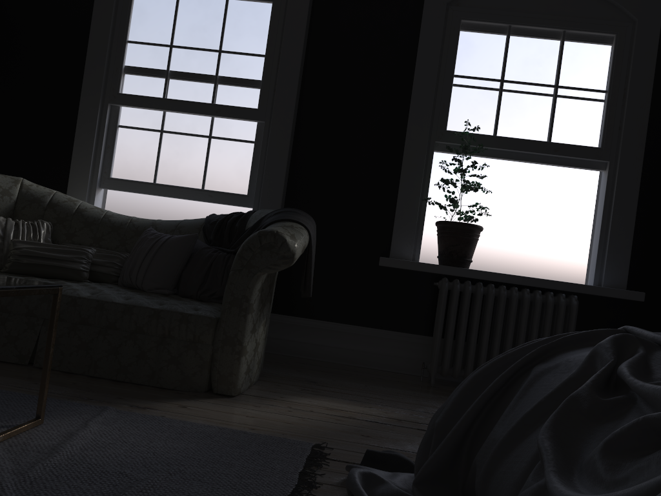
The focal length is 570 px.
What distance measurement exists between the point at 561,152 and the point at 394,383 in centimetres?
224

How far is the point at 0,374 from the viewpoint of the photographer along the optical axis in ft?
9.66

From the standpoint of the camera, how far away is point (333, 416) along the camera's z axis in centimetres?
302

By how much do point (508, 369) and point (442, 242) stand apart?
255cm

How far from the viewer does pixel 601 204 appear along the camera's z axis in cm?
455

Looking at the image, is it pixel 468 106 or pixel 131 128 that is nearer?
pixel 468 106

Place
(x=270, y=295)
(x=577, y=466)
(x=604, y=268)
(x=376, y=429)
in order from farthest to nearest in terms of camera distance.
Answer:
(x=604, y=268), (x=270, y=295), (x=376, y=429), (x=577, y=466)

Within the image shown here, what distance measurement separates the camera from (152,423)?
248cm

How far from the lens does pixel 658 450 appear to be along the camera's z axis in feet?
3.47

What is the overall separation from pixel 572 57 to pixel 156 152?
3506 mm

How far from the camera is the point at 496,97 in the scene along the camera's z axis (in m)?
4.61

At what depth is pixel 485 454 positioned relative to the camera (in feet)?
5.78

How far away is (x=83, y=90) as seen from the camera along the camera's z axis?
486cm

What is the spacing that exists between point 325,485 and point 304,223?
5.78ft

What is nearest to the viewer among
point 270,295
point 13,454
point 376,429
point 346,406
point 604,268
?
point 13,454

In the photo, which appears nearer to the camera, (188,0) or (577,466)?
(577,466)

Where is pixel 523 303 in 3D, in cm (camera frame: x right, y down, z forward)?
(144, 33, 429)

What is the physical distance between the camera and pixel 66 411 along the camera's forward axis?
248 centimetres

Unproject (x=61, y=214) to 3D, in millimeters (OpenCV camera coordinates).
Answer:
(-2009, -333, 4266)

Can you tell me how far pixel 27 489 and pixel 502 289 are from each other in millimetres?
3446

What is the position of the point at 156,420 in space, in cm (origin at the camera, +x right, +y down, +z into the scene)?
(-77, 71, 253)

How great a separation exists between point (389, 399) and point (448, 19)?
3062 millimetres
